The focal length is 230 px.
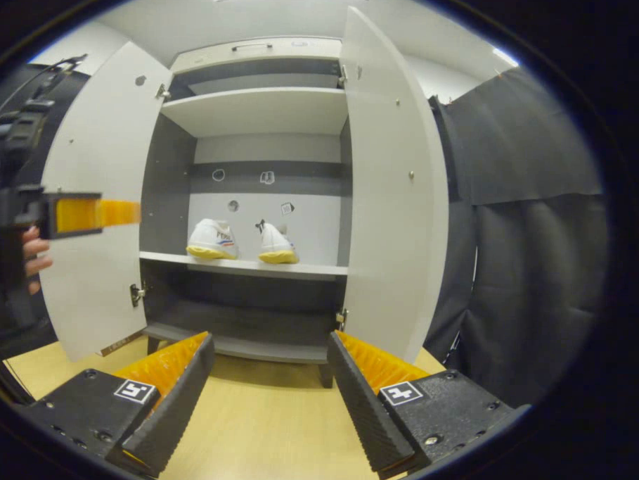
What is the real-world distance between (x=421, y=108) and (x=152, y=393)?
28.1 cm

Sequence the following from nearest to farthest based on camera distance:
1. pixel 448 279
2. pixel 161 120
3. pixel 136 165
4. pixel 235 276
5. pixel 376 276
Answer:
1. pixel 376 276
2. pixel 136 165
3. pixel 161 120
4. pixel 235 276
5. pixel 448 279

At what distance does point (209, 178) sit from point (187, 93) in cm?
35.1

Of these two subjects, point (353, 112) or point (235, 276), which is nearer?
point (353, 112)

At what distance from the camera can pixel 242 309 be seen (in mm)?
592

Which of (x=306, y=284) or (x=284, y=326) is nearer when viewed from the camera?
(x=284, y=326)

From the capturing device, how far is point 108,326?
25.5 cm

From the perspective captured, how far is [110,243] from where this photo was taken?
28.9 cm

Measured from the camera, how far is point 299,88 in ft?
1.357

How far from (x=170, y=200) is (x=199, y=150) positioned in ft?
0.808

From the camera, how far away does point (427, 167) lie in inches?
6.50

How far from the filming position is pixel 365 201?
13.30 inches

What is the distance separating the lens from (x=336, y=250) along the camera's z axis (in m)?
0.668

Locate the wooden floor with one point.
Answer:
(254, 426)

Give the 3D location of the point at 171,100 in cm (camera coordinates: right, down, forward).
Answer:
(-37.6, -45.6, 40.8)

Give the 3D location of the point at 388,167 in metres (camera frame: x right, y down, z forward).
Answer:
(0.085, -0.096, 0.247)

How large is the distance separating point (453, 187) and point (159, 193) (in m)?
1.203

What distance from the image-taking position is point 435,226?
15.9cm
